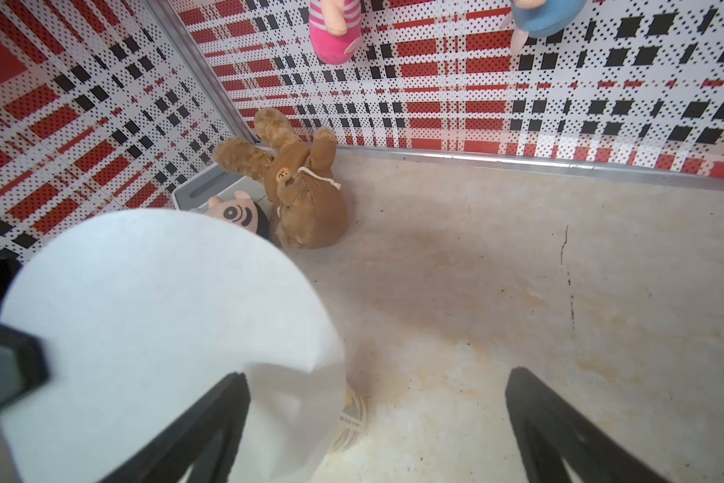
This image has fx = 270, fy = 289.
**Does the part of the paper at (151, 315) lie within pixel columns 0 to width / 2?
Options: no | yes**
yes

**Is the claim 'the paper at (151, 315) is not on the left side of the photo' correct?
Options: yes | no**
no

